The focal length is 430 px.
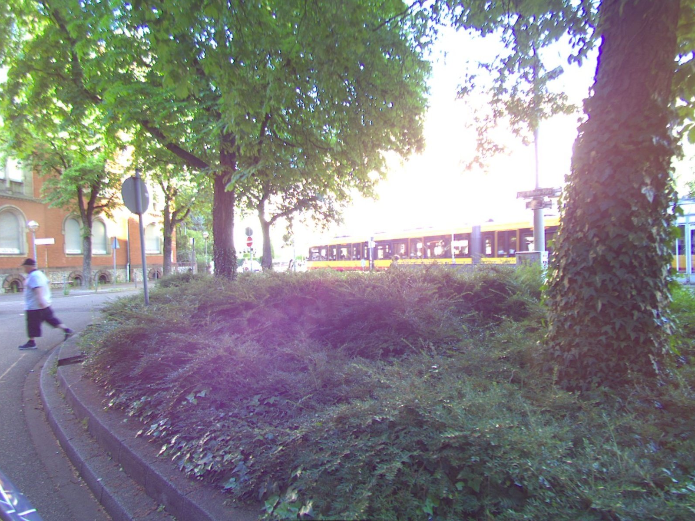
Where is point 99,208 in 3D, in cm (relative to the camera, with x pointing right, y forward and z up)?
(-1733, 2980, 354)

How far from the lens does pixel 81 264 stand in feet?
93.1

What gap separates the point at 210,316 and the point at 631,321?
436cm

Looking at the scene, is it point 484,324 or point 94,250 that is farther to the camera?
point 94,250

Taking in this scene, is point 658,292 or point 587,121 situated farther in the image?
point 587,121

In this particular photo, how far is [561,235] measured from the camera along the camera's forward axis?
347 centimetres

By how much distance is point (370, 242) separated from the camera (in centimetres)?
3511

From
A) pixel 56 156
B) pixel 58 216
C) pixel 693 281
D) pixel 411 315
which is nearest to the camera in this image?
pixel 693 281

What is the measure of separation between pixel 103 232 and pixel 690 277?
33.8 meters

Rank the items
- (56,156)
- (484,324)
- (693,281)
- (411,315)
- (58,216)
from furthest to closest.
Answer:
(58,216) > (56,156) > (484,324) > (411,315) > (693,281)

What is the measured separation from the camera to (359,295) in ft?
17.3

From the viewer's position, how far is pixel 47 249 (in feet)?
85.4

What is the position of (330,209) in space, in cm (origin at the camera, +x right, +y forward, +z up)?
(-84, 2165, 246)

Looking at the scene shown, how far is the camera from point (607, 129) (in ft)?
10.4

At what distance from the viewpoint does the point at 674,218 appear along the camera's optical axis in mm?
3036

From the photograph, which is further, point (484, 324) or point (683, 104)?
point (484, 324)

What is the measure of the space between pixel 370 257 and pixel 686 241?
31.9 meters

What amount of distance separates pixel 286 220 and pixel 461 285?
1754 cm

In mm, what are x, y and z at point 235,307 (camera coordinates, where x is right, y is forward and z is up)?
(-1329, 5115, -539)

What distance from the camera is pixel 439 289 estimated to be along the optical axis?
212 inches

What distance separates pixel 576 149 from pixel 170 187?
98.8 feet

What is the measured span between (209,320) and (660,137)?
4.90 metres

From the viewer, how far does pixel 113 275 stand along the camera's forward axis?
30719 mm
